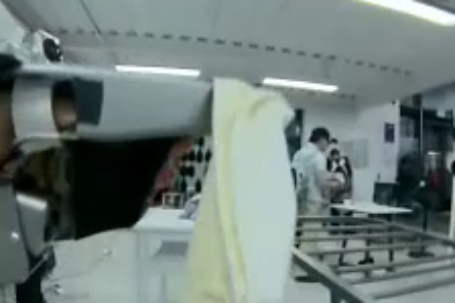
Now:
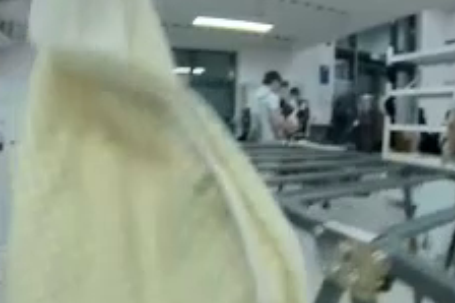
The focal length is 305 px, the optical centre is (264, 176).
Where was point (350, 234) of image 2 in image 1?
out of view
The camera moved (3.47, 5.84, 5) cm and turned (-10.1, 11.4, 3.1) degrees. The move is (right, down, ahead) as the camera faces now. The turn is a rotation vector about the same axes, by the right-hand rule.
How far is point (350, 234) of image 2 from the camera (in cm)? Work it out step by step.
Same point in image 1: out of view, so can't triangulate
Depth ≈ 25.1 cm
